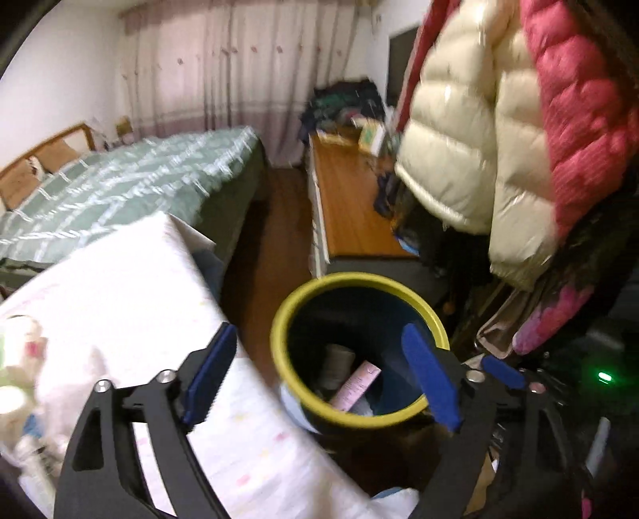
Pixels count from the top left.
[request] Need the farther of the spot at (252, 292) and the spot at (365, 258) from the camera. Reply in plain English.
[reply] The spot at (252, 292) is the more distant one.
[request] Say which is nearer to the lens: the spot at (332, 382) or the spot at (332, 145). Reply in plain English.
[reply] Looks like the spot at (332, 382).
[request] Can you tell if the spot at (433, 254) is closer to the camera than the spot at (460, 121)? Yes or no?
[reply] No.
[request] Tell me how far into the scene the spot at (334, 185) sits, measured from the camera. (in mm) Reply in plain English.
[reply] The depth is 980 millimeters.
